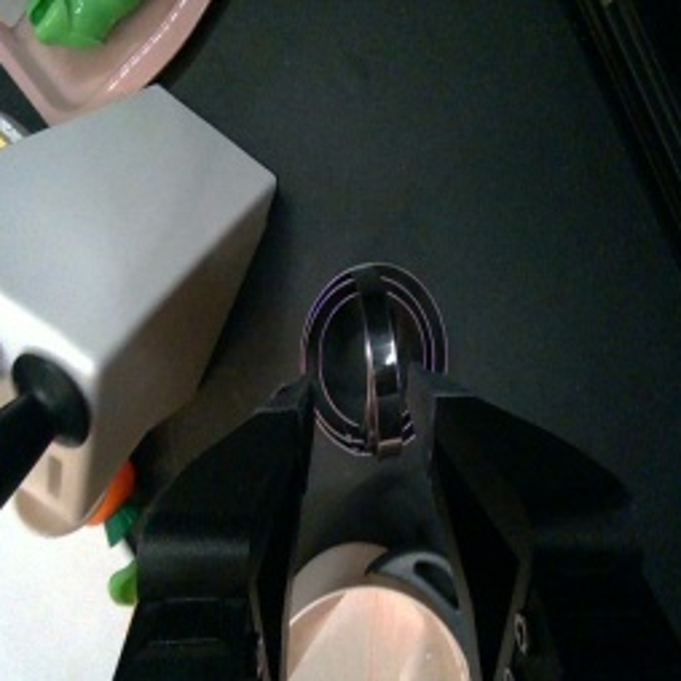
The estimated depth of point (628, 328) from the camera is 0.239 meters.
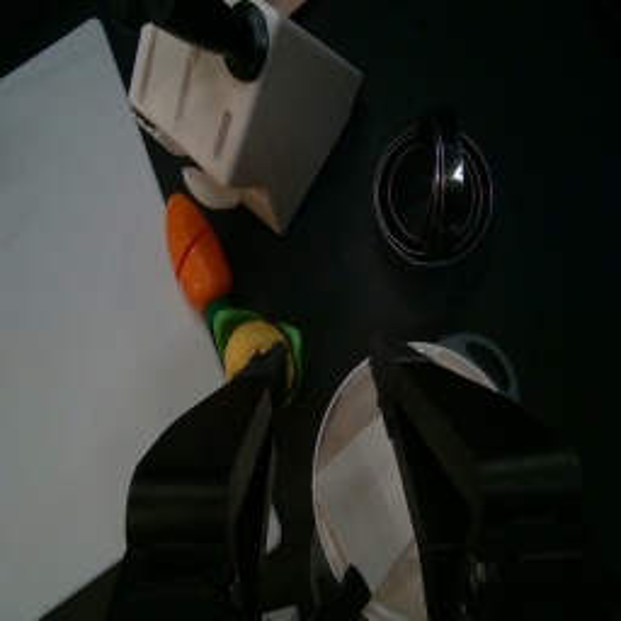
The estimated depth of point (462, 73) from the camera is 0.300 meters.
